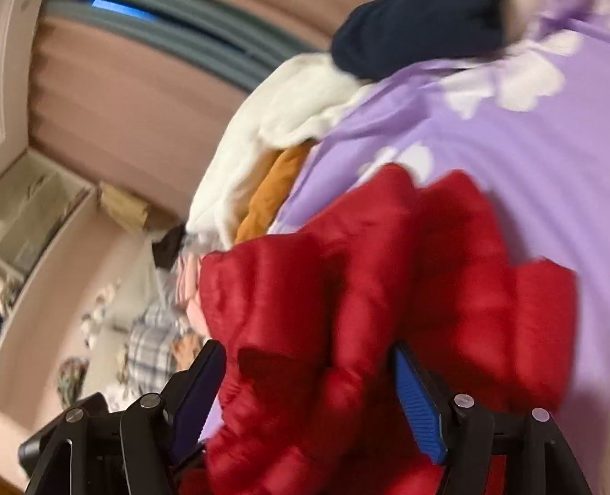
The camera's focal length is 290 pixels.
Operator: What's the depth to the surface at (341, 359)?
Robot: about 107 mm
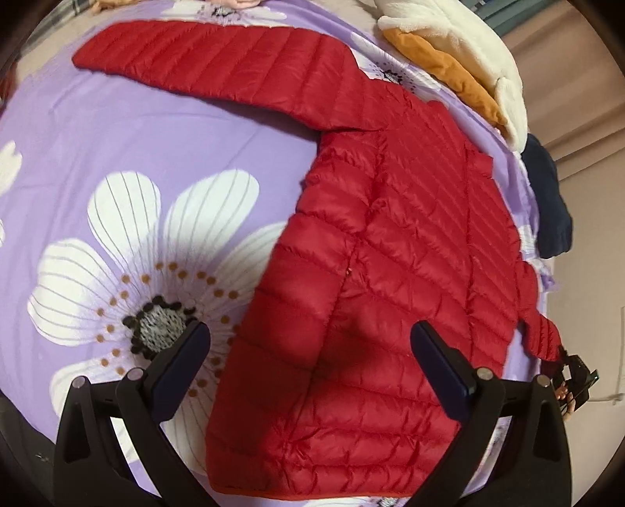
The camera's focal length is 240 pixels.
Operator: What's the depth to the surface at (254, 135)?
Robot: about 181 mm
